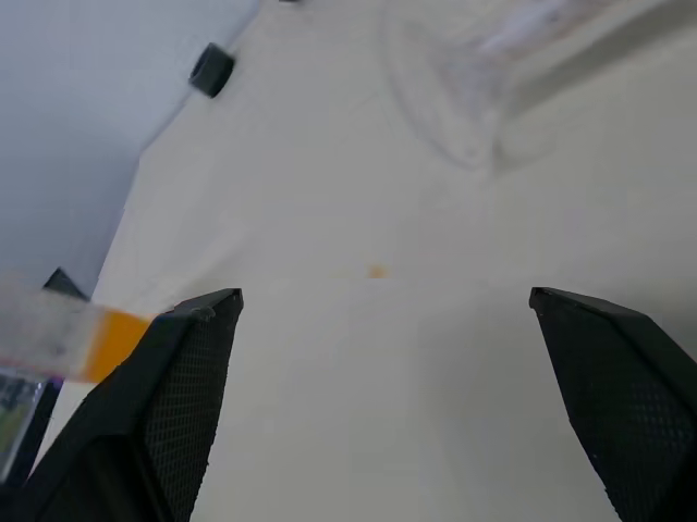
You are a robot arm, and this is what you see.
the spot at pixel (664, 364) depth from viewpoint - 6.4cm.
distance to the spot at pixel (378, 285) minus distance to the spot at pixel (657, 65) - 6.1cm.
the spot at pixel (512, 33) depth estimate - 20.5cm.
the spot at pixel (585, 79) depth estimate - 17.2cm.
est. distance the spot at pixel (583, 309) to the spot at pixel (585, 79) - 13.4cm.
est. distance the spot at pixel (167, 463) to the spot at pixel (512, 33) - 22.8cm.
